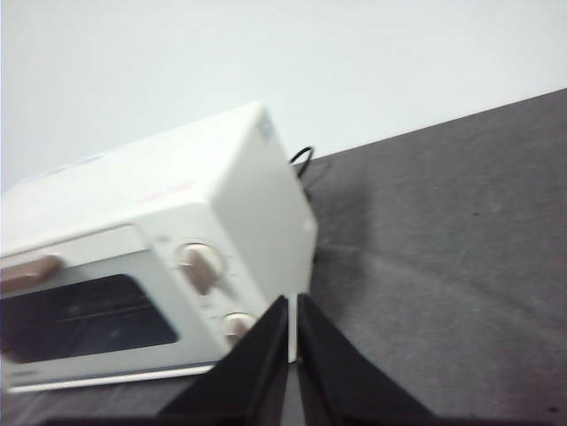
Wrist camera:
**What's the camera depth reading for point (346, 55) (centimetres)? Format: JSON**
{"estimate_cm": 65.4}

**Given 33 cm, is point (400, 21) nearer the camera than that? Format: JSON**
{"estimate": false}

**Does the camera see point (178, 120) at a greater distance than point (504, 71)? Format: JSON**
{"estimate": true}

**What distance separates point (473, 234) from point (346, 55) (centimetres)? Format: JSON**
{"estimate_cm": 36.9}

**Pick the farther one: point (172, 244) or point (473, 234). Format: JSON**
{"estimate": "point (473, 234)"}

